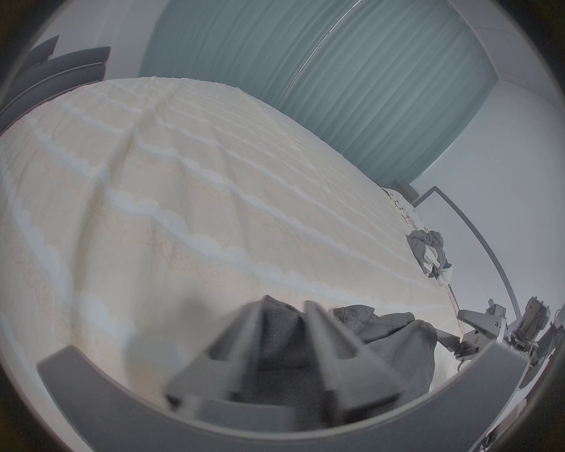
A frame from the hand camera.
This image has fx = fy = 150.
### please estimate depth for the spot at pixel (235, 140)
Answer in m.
~0.245 m.

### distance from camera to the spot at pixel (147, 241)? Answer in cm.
~8.0 cm.

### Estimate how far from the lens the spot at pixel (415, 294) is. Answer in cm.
~28.6 cm.

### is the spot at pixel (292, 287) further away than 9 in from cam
Nope.

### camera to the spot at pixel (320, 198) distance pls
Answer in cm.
~27.7 cm.

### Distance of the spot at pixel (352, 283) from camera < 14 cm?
Nope.

